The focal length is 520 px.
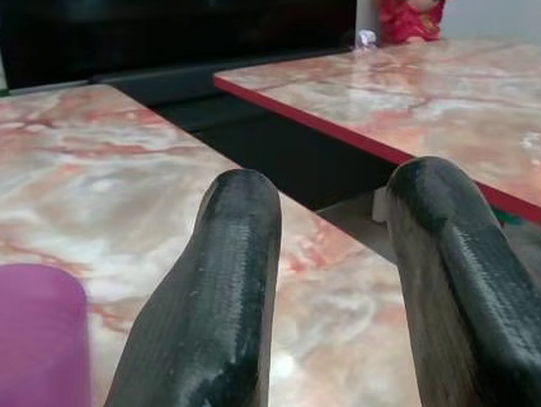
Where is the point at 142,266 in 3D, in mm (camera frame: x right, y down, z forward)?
(-88, 43, 365)

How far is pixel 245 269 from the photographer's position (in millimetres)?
69

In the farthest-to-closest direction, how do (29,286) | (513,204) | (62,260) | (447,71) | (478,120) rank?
(447,71), (478,120), (513,204), (62,260), (29,286)

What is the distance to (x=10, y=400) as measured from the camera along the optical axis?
0.173 meters

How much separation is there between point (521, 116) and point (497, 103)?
2.61 inches

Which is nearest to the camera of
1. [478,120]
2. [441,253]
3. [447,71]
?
[441,253]

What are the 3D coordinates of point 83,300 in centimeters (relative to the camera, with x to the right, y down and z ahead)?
(-7.3, 3.8, 20.6)

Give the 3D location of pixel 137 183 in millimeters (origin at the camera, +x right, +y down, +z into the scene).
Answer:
(-123, -19, 484)

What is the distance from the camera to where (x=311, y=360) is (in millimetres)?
283

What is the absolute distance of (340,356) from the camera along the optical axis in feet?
0.937

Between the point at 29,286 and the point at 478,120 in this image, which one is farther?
the point at 478,120

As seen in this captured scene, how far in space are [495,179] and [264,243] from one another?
0.487 meters

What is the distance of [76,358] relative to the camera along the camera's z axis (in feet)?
0.646

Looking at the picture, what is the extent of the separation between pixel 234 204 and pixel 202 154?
0.469 meters

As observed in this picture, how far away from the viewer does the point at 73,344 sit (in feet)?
0.639

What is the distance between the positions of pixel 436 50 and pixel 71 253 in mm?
973

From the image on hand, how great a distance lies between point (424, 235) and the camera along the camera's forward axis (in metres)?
0.079

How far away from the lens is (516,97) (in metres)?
0.778

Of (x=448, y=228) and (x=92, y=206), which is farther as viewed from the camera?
(x=92, y=206)

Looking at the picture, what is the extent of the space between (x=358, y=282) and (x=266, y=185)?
0.266 meters

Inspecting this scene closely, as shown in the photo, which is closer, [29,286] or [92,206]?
[29,286]

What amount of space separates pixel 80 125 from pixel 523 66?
0.836 metres

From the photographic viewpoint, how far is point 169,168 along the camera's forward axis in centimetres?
51.6
